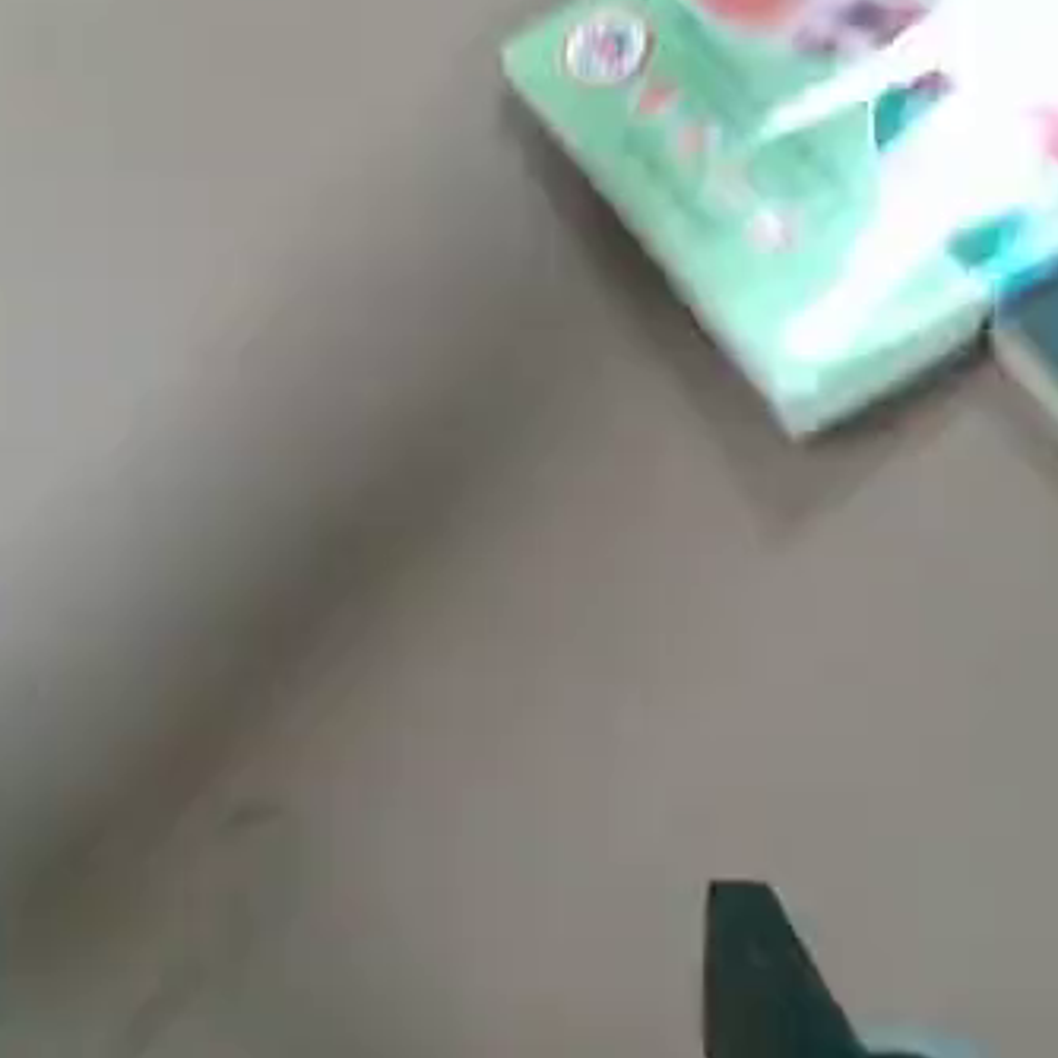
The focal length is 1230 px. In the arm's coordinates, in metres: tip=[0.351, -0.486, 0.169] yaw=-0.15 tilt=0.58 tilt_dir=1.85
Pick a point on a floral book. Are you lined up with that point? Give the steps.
Floral book: at (977, 36)
Where the gripper would land: (576, 954)
Gap right in the image ≈ 0.131 m
Gap up in the image ≈ 0.248 m
Image right, in the arm's axes = (cos(yaw), sin(yaw)) = (cos(-0.15), sin(-0.15)) = (0.989, -0.149)
Image up, in the arm's axes = (-sin(yaw), cos(yaw)) = (0.149, 0.989)
Move = gap right × image right + gap up × image up = 0.131 × (0.989, -0.149) + 0.248 × (0.149, 0.989) = (0.167, 0.226) m
New position = tip + move = (0.351, -0.486) + (0.167, 0.226) = (0.518, -0.260) m
Distance to move = √(0.167² + 0.226²) = 0.281 m
Lined up (within 0.02 m)? 0.281 ≥ 0.02, so no
